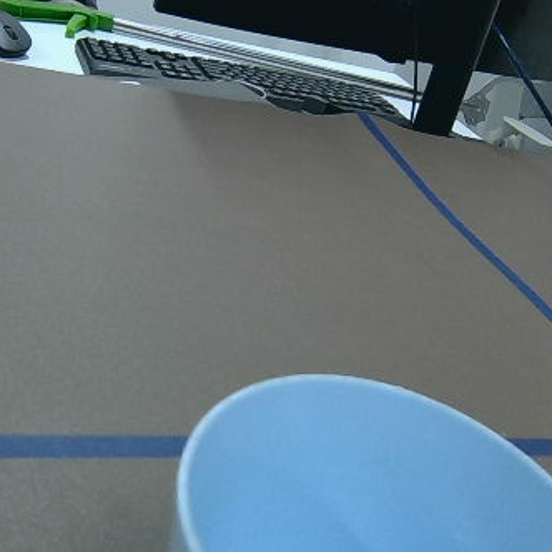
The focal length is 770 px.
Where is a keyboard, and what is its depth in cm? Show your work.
Location: (290, 90)
Edge pixels: (77, 52), (395, 108)
Size in pixels = √((395 − 77)² + (108 − 52)²) = 323 px
True size ≈ 43.0 cm
Distance = focal length × true size ÷ size in pixels = 770 × 43.0 ÷ 323 = 102.5 cm
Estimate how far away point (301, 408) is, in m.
0.158
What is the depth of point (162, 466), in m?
0.245
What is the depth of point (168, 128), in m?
0.518
